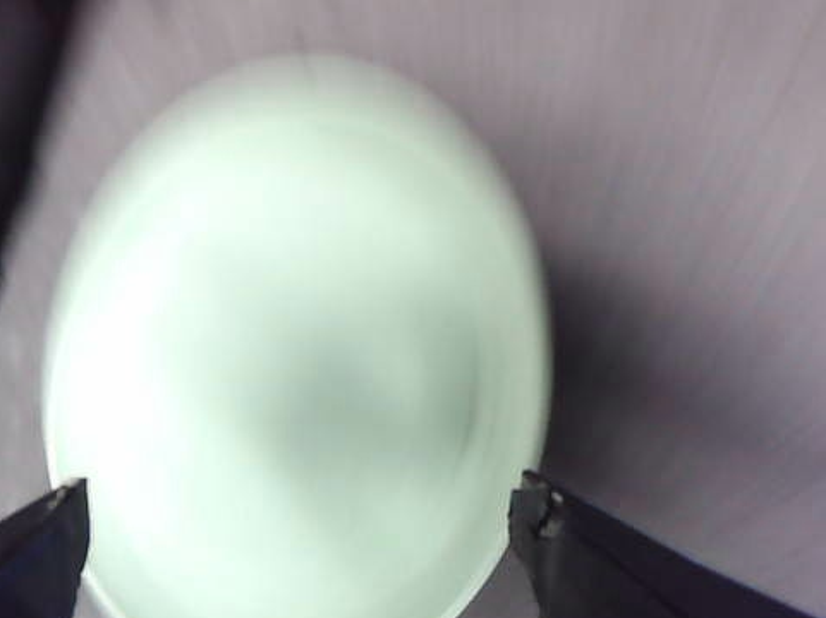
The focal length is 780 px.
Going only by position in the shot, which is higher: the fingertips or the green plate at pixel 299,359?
the green plate at pixel 299,359
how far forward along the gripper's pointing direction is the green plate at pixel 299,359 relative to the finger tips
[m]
0.149
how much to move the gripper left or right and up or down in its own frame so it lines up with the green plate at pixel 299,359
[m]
left by 0.001, then down by 0.033
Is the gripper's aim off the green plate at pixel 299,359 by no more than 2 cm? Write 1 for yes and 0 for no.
0
